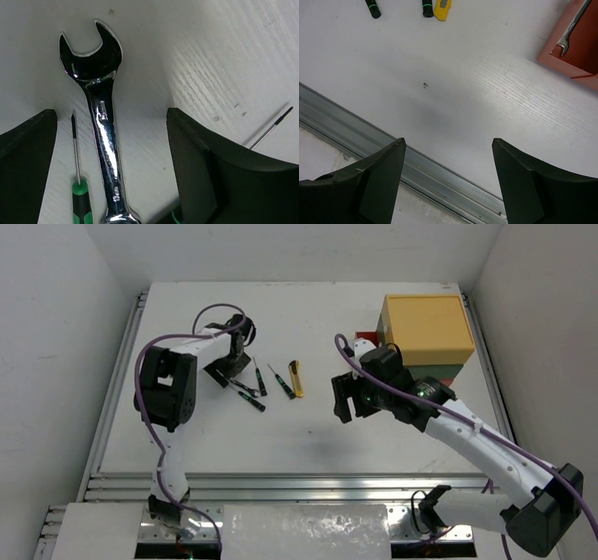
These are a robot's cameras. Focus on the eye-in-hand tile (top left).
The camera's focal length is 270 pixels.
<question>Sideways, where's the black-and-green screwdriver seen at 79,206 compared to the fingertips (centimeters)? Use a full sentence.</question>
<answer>The left/right displacement of the black-and-green screwdriver seen at 79,206 relative to the tool tip is 2.0cm to the left.</answer>
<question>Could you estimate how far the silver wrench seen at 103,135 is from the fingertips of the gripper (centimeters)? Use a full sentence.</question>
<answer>From the fingertips, the distance to the silver wrench seen at 103,135 comes to 1.3cm.</answer>
